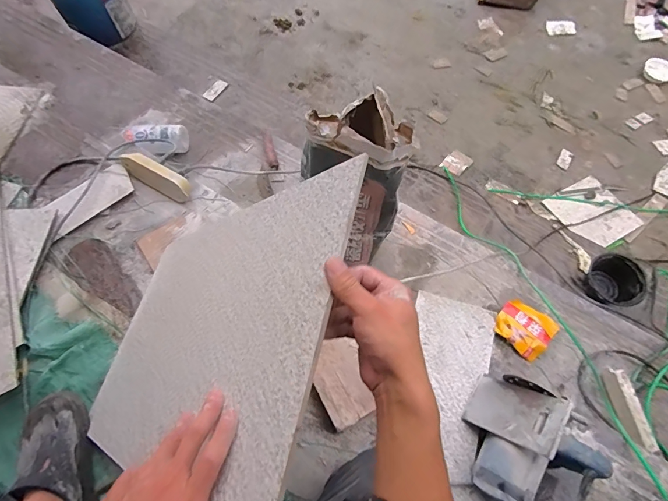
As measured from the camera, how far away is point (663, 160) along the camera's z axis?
1724 millimetres

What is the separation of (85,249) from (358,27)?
1.795 metres

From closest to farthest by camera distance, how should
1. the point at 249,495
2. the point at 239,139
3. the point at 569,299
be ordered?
the point at 249,495
the point at 569,299
the point at 239,139

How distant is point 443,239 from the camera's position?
3.660ft

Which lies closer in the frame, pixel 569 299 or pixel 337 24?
pixel 569 299

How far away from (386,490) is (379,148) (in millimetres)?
582

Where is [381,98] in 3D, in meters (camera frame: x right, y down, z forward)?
(0.100, -0.322, 0.814)

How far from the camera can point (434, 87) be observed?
6.252 ft

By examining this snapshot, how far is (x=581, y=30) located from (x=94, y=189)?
8.203ft

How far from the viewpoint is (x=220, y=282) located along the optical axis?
0.576 m

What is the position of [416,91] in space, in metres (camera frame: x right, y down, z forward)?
(0.407, -0.779, 1.886)

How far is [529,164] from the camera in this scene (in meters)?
1.712

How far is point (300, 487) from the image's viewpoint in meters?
0.690

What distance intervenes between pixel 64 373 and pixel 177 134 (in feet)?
2.454

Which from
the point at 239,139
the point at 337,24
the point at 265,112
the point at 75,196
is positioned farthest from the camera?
the point at 337,24

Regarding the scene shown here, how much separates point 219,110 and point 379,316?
4.054ft

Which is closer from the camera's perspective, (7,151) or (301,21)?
(7,151)

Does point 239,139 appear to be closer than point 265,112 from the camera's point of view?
Yes

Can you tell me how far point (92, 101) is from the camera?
1378mm

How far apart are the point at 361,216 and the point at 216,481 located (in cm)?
65.0

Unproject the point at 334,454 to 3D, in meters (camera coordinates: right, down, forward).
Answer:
(0.001, 0.378, 0.711)

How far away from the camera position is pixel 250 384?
0.394 metres

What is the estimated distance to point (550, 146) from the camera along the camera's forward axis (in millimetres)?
1770
